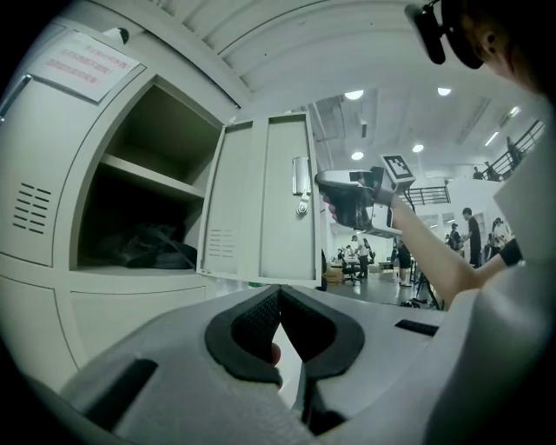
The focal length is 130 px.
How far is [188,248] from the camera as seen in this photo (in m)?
0.33

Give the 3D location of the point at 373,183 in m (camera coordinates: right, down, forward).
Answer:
(0.168, -0.064, 0.198)

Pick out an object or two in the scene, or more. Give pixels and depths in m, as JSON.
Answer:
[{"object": "door", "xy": [265, 201], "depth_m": 0.286}]

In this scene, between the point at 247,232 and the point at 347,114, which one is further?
the point at 347,114

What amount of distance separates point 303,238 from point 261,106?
128.4 centimetres

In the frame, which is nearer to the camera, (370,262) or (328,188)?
(328,188)

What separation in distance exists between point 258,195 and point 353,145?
5485 millimetres

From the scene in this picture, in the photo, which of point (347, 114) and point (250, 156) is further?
point (347, 114)

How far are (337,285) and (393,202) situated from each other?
4.09 metres

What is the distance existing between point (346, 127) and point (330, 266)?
4737 mm

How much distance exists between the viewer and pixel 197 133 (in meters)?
0.35

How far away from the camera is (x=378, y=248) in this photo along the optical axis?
457.3 centimetres

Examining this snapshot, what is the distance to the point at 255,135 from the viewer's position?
1.059 ft

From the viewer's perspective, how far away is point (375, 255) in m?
4.56

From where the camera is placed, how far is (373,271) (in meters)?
4.38

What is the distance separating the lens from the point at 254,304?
0.238 ft

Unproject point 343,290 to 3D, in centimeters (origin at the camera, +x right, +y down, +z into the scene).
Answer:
(172.3, 187.0, 301.2)

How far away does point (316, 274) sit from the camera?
0.774 feet
